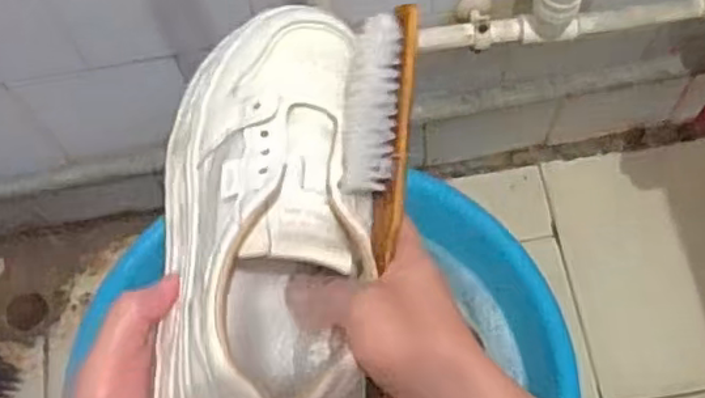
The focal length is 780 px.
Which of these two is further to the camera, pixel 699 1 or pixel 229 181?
pixel 699 1

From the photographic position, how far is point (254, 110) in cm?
38.2

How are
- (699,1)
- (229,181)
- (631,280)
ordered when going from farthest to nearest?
(631,280)
(699,1)
(229,181)

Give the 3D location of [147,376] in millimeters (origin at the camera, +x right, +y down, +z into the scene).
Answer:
(-101, 87, 389)

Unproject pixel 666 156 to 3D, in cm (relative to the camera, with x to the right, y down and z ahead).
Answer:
(39.3, -5.3, 96.9)

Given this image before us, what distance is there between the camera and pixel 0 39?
2.112 ft

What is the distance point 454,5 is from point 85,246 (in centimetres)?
51.4

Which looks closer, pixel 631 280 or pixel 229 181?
pixel 229 181

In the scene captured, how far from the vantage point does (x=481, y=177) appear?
3.149ft

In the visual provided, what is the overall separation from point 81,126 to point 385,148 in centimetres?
45.7

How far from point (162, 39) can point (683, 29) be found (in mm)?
521

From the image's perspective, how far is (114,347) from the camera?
1.240 ft

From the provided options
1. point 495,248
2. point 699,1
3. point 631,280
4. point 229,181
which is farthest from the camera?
point 631,280

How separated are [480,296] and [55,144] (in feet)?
1.445

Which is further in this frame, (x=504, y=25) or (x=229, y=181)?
(x=504, y=25)

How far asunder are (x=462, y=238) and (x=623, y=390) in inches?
9.85

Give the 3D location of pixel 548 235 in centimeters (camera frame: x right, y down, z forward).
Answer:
(23.3, 4.3, 92.4)

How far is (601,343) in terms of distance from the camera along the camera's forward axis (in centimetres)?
86.4

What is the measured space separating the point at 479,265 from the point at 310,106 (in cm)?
42.5

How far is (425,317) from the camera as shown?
13.40 inches

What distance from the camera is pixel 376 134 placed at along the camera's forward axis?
374 millimetres

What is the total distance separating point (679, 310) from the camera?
34.01 inches

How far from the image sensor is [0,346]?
0.897 meters
